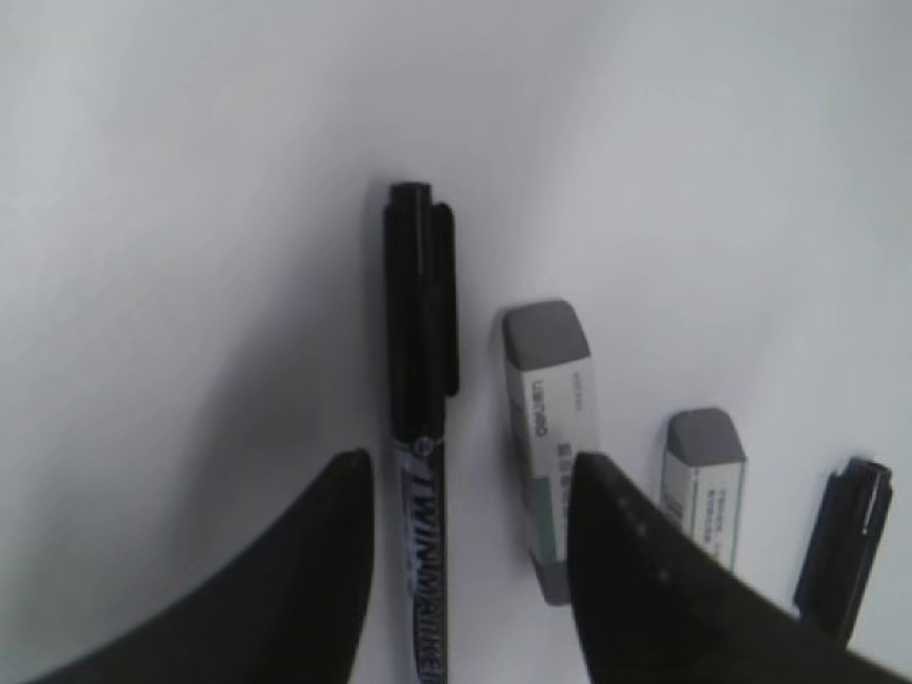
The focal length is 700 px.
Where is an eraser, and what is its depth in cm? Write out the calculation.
Position in the image: (549, 359)
Edges: (517, 456), (598, 448)
Size in the image = √((598 − 517)² + (456 − 448)²) = 81 px
Real size ≈ 1.7 cm
Depth = focal length × real size / size in the image = 700 × 1.7 / 81 = 14.7 cm
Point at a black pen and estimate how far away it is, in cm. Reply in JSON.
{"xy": [422, 338], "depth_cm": 13.2}
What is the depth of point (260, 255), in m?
0.127
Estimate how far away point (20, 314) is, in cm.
11.9
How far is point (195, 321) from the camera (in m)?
0.127
